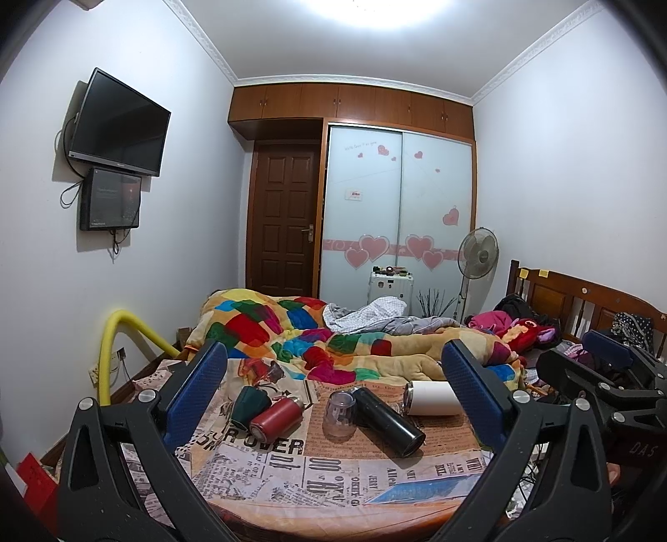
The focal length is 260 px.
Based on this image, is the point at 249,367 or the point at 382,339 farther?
the point at 382,339

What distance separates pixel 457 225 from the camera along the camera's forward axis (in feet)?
7.597

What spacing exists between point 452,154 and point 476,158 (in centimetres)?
27.7

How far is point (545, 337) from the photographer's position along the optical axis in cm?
90.8

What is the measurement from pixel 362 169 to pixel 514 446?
8.056ft

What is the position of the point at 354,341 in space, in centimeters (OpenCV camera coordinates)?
(8.3, 30.3, 103.3)

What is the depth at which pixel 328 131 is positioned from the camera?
222.4 cm

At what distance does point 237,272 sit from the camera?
3.033 m

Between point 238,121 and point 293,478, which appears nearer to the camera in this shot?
point 293,478

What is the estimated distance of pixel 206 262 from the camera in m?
2.197

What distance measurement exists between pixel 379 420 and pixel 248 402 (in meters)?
0.270

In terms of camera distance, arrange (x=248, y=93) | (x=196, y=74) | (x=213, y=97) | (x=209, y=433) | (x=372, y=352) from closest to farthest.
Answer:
(x=209, y=433), (x=372, y=352), (x=196, y=74), (x=213, y=97), (x=248, y=93)

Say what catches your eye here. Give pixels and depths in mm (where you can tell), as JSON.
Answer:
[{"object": "tabletop", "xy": [333, 480], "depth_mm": 336}, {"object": "clear cup", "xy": [339, 415]}, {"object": "black flask", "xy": [385, 421], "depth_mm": 432}, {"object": "dark green cup", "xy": [249, 402], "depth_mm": 459}, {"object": "red flask", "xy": [276, 418], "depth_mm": 436}, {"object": "white tumbler", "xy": [433, 398], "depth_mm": 478}]

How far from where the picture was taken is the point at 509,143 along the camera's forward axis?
157.5 centimetres

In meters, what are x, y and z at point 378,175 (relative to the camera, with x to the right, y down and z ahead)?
(0.417, -0.875, 2.287)

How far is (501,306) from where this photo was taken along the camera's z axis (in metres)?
1.478

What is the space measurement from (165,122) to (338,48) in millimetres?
1494

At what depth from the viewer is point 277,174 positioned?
2.901 metres
